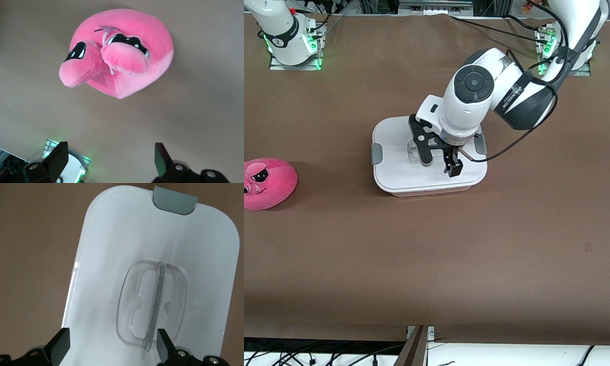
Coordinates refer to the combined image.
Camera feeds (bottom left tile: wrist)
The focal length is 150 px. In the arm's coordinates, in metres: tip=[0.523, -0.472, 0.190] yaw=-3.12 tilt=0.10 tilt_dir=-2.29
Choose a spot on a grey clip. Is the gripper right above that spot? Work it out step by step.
Grey clip: pixel (175, 200)
Going straight down, the gripper lands at: (113, 319)
Gap right in the picture ≈ 0.098 m
Gap up in the picture ≈ 0.175 m
Picture right, in the arm's axes = (cos(yaw), sin(yaw)) = (cos(-3.12), sin(-3.12)) = (-1.000, -0.022)
Picture up, in the arm's axes = (-sin(yaw), cos(yaw)) = (0.022, -1.000)
Move = gap right × picture right + gap up × picture up = 0.098 × (-1.000, -0.022) + 0.175 × (0.022, -1.000) = (-0.094, -0.177) m
New position = tip + move = (0.523, -0.472) + (-0.094, -0.177) = (0.429, -0.649) m
Distance to move = √((-0.094)² + (-0.177)²) = 0.200 m
Lined up (within 0.02 m)? 0.200 ≥ 0.02, so no
